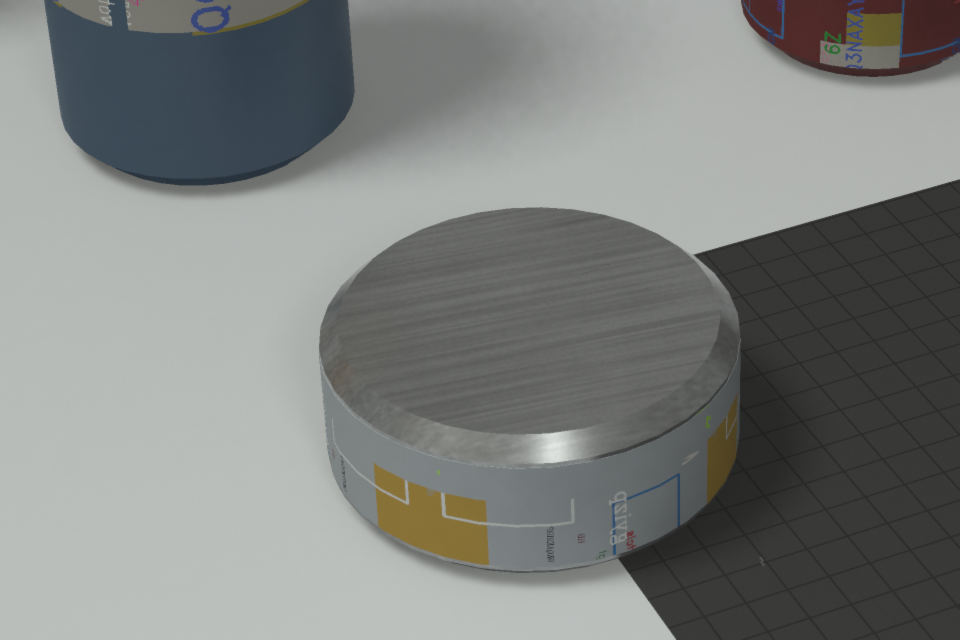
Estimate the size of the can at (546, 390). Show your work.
Physical size: about 8.3 cm
Opposite edges: (322, 390), (739, 390)
Size in pixels = 739 - 322 = 417 px
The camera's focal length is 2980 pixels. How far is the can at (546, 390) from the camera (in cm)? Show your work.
Depth = focal length * physical size / size in pixels = 2980 * 8.3 / 417 = 59.3 cm
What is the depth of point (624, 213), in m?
0.689
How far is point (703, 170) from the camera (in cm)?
70.2
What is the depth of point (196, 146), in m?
0.691
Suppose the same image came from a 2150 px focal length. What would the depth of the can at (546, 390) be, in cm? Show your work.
Depth = focal length * physical size / size in pixels = 2150 * 8.3 / 417 = 42.8 cm
